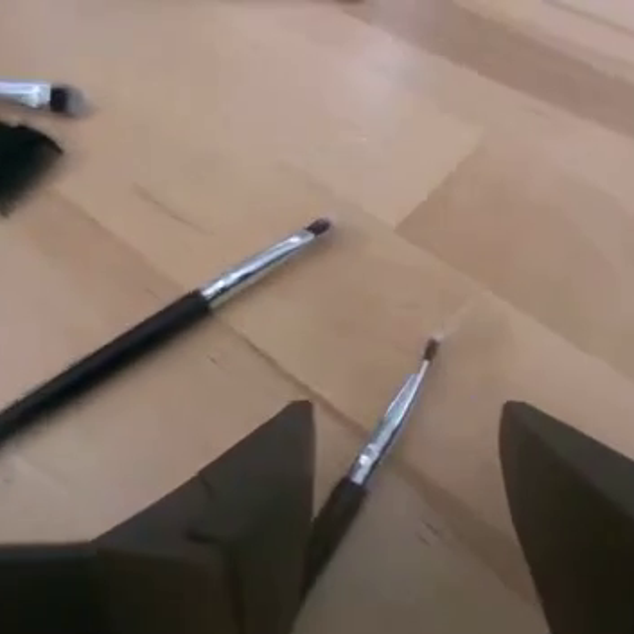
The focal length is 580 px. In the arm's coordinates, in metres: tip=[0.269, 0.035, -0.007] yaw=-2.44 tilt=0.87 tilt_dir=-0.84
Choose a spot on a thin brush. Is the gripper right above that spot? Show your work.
Thin brush: pixel (390, 417)
Going straight down, the gripper lands at: (410, 451)
Gap right in the picture ≈ -0.004 m
Gap up in the picture ≈ 0.007 m
Picture right, in the arm's axes = (cos(yaw), sin(yaw)) = (cos(-2.44), sin(-2.44)) = (-0.764, -0.645)
Picture up, in the arm's axes = (-sin(yaw), cos(yaw)) = (0.645, -0.764)
Move = gap right * picture right + gap up * picture up = -0.004 * (-0.764, -0.645) + 0.007 * (0.645, -0.764) = (0.008, -0.003) m
New position = tip + move = (0.269, 0.035) + (0.008, -0.003) = (0.277, 0.032) m
Distance to move = sqrt(0.008^2 + (-0.003)^2) = 0.009 m
Lined up (within 0.02 m)? 0.009 < 0.02, so yes
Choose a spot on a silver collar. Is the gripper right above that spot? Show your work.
Silver collar: pixel (259, 268)
Going straight down, the gripper lands at: (410, 451)
Gap right in the picture ≈ -0.035 m
Gap up in the picture ≈ 0.045 m
Picture right, in the arm's axes = (cos(yaw), sin(yaw)) = (cos(-2.44), sin(-2.44)) = (-0.764, -0.645)
Picture up, in the arm's axes = (-sin(yaw), cos(yaw)) = (0.645, -0.764)
Move = gap right * picture right + gap up * picture up = -0.035 * (-0.764, -0.645) + 0.045 * (0.645, -0.764) = (0.056, -0.012) m
New position = tip + move = (0.269, 0.035) + (0.056, -0.012) = (0.325, 0.023) m
Distance to move = sqrt(0.056^2 + (-0.012)^2) = 0.057 m
Lined up (within 0.02 m)? 0.057 >= 0.02, so no
